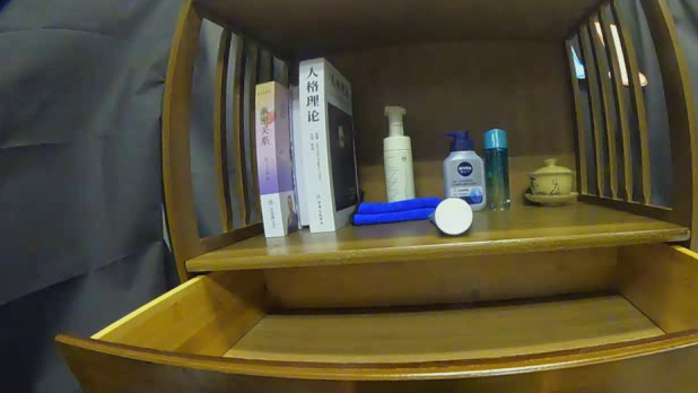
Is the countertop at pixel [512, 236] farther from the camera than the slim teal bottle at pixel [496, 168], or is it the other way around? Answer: It would be the slim teal bottle.
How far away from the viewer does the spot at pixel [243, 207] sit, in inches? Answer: The spot at pixel [243, 207] sits about 20.6 inches away.
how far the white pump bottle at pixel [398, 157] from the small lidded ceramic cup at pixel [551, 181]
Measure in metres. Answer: Estimated: 0.241 metres.
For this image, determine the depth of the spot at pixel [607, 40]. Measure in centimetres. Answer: Roughly 40.0 centimetres.
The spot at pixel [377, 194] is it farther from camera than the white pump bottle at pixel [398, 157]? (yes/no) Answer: yes
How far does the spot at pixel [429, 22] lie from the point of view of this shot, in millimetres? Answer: That's 560 millimetres.
